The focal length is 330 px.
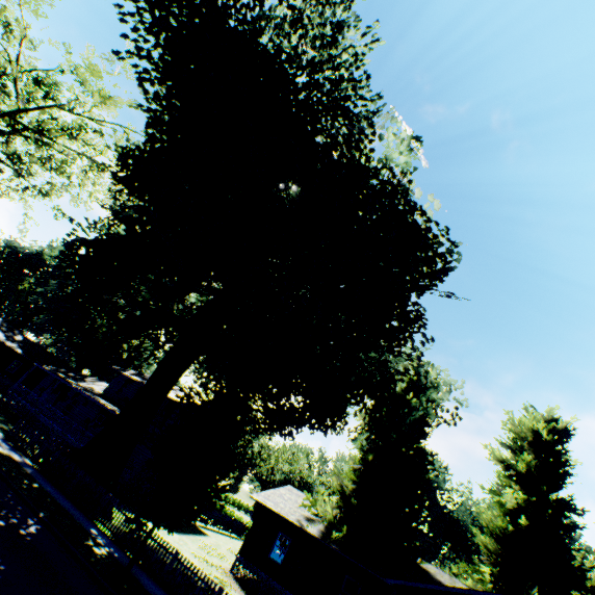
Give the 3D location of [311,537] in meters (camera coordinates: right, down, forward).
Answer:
(0.94, 15.99, 21.57)

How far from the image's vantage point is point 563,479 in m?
28.9

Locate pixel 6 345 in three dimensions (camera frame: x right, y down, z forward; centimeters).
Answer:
(-3712, 626, 4218)

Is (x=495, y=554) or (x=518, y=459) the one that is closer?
(x=495, y=554)

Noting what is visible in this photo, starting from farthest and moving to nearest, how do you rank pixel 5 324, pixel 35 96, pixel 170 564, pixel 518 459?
pixel 5 324 → pixel 518 459 → pixel 35 96 → pixel 170 564

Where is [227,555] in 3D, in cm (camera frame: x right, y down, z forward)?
(-562, 2074, 2590)

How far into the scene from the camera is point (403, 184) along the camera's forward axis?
21705mm

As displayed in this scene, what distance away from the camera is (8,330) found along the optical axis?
146ft

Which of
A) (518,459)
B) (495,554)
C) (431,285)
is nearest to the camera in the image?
(431,285)

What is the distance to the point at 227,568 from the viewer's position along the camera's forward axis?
72.7 feet

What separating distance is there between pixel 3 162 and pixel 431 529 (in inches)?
3622

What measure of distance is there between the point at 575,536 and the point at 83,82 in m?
111

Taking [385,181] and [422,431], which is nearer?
[385,181]

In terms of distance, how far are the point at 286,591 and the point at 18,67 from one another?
3692 cm

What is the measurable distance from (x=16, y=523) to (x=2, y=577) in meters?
3.84

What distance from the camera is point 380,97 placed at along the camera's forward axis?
630 inches

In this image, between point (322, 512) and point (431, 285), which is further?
point (322, 512)

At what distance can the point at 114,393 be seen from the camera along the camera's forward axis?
3583 cm

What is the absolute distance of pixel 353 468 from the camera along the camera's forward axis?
84.5ft

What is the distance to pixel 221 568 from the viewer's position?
2107 centimetres

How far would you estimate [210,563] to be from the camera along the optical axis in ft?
68.6

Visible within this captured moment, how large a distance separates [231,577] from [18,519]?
1458 cm

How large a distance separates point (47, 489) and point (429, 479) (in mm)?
23539
